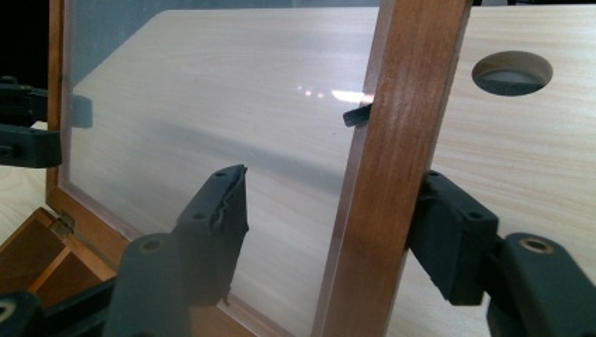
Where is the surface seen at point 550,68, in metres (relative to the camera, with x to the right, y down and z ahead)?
(0.180, -0.071, 0.216)

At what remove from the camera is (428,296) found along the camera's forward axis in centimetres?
16.0

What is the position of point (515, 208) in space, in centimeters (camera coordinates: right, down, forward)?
(12.2, 2.3, 17.1)

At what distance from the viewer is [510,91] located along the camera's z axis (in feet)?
0.71

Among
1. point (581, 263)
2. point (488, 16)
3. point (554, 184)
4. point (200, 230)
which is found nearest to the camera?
point (200, 230)

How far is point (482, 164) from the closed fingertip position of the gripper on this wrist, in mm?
134

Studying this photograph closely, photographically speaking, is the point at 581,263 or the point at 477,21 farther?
the point at 477,21

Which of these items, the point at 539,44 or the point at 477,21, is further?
the point at 477,21

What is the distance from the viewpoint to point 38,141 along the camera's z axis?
0.18m

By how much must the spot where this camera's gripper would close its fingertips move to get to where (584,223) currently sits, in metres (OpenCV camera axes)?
(0.139, 0.022, 0.044)

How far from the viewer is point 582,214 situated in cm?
15.9

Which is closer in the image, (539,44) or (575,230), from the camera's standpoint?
(575,230)

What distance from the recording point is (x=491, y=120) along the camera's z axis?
208 mm

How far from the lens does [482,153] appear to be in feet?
0.64

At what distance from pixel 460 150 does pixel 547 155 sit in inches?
1.84

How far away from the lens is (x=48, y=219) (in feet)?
0.72

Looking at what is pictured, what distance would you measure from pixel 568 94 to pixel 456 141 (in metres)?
0.08

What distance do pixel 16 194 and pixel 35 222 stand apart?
7.05 inches

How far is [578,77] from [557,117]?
38 mm

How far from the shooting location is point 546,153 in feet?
0.60

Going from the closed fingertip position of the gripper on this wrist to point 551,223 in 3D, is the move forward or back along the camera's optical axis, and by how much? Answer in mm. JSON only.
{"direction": "forward", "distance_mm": 49}

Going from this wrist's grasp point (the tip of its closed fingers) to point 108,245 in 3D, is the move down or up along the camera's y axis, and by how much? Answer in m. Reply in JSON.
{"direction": "down", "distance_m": 0.041}

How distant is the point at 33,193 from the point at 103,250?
0.23m

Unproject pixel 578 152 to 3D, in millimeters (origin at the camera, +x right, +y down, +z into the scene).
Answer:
(164, -9, 177)

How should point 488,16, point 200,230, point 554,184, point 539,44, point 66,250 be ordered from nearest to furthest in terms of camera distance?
point 200,230
point 554,184
point 66,250
point 539,44
point 488,16

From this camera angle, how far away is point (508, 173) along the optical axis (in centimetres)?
18.3

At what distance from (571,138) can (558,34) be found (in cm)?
10.2
